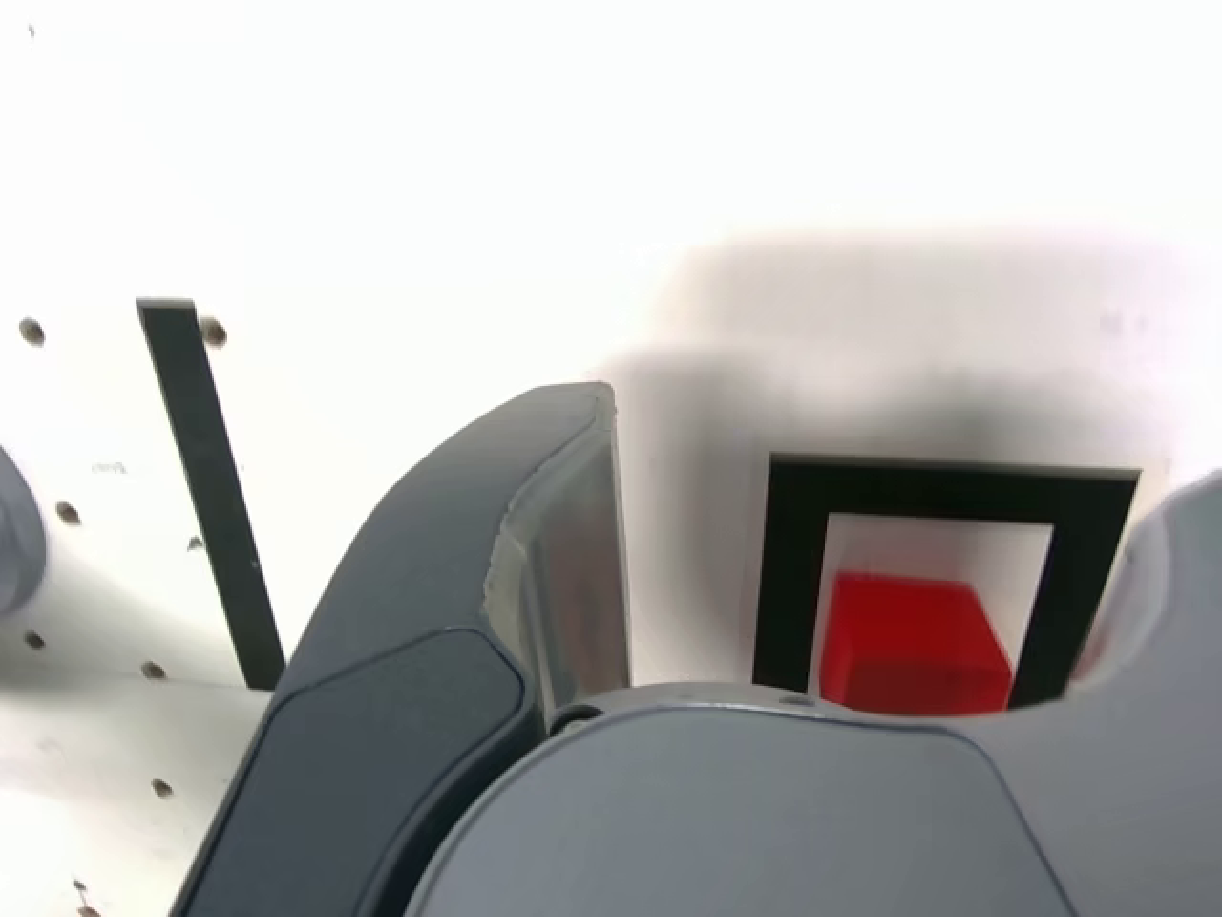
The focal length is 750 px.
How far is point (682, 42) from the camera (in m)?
0.17
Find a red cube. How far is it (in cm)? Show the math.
Pixel: (909, 644)
Opposite edges: (826, 639), (1005, 656)
Size in pixels = sqrt((1005 - 826)**2 + (656 - 639)**2) = 180 px
True size ~ 4.6 cm
Distance from the camera = focal length * true size / size in pixels = 750 * 4.6 / 180 = 19.2 cm
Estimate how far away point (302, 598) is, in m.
0.26
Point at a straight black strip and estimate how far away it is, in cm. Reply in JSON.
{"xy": [167, 319], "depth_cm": 22.6}
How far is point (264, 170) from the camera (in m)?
0.20
